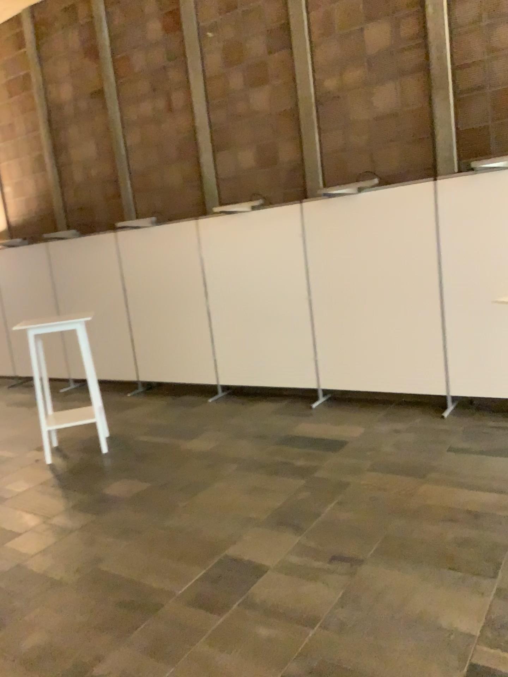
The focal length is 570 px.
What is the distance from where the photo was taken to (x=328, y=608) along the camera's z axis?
248 cm

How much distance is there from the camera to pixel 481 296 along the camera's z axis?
4.56 m

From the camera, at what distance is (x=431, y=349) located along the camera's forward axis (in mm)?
4816

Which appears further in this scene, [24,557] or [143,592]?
[24,557]

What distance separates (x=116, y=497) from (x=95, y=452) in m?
1.01

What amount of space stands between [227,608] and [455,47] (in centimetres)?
435

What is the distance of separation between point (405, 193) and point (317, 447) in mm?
2223

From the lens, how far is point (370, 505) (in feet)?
11.0

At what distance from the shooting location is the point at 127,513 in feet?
11.9

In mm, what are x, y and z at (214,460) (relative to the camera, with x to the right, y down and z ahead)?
(-295, 990, 4336)

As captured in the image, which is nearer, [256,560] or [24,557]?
[256,560]

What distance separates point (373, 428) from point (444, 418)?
59 cm

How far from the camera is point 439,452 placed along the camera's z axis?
3.97 m

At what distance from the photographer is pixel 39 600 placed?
2775mm

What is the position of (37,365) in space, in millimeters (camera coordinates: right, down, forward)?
(-1750, 275, 4586)

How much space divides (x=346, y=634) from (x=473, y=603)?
0.57m

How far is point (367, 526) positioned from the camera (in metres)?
3.12

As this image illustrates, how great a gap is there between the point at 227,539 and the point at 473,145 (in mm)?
3586

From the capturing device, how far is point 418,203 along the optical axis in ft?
15.4

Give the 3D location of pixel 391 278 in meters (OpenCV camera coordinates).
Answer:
(1.21, -0.46, 4.91)
